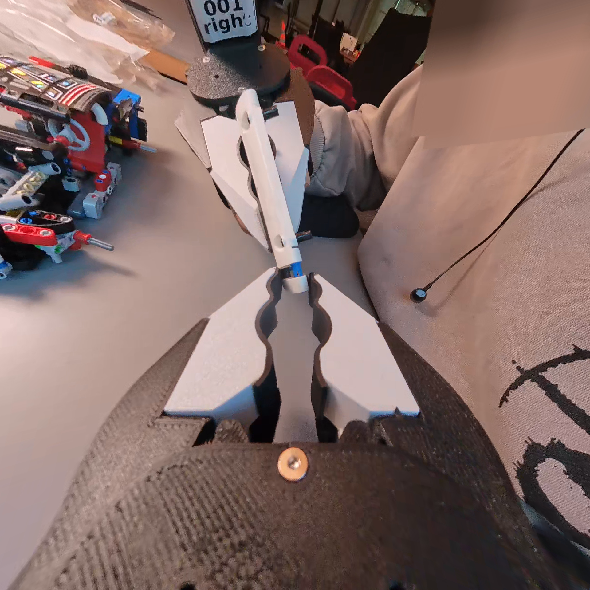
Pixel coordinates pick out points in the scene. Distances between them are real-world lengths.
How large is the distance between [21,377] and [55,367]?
0.042ft

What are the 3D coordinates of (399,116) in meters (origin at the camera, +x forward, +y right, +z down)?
(0.297, 0.126, -0.214)

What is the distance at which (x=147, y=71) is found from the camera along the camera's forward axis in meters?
0.42

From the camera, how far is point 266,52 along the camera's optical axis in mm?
175

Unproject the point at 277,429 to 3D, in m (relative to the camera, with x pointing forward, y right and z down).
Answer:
(0.156, -0.011, 0.085)

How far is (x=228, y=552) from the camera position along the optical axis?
0.04m

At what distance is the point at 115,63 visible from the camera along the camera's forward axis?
35.3 centimetres

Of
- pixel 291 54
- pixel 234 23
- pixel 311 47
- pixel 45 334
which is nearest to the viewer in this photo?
pixel 45 334

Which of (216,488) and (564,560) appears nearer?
(216,488)

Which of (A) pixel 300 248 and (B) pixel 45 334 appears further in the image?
(A) pixel 300 248

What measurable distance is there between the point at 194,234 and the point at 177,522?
230 mm

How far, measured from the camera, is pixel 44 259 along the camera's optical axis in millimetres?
168

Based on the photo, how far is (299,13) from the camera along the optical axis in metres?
4.30

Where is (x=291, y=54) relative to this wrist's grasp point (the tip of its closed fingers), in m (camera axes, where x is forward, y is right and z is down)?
(0.859, -0.016, -0.969)

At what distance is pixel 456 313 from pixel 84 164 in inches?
12.89

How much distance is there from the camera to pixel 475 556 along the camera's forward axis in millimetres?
39

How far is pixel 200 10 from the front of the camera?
0.509 feet

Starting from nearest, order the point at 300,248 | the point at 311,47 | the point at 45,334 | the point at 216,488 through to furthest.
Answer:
the point at 216,488 → the point at 45,334 → the point at 300,248 → the point at 311,47

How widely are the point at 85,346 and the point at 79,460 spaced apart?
0.195 feet

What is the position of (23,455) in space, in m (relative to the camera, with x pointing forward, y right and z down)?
(0.110, -0.120, 0.071)

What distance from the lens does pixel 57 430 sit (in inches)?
4.67

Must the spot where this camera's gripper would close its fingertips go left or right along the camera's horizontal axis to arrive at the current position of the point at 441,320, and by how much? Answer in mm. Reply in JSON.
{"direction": "right", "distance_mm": 121}

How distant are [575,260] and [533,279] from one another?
0.02 meters

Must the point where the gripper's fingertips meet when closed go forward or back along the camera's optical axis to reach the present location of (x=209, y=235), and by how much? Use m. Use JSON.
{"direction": "forward", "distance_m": 0.091}

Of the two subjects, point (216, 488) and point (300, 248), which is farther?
point (300, 248)

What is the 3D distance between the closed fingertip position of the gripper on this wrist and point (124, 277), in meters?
0.13

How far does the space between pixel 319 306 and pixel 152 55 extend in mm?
604
